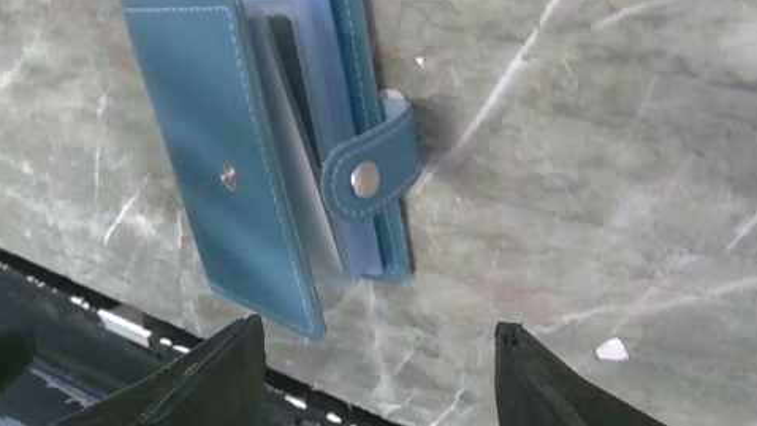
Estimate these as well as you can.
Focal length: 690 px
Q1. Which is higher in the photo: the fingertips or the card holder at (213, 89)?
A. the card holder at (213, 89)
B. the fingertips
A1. A

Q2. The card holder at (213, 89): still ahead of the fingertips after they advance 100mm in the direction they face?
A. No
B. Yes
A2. A

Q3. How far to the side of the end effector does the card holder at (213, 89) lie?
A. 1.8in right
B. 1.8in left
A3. B

